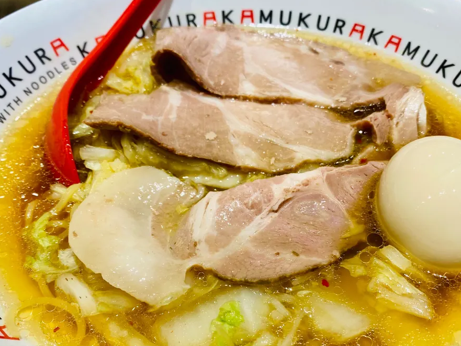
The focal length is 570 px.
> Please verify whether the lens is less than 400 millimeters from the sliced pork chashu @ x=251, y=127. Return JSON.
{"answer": true}
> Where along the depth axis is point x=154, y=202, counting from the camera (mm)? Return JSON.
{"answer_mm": 212}
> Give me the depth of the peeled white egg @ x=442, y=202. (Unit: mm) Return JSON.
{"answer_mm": 188}
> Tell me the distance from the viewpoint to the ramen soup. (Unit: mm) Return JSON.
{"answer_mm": 201}
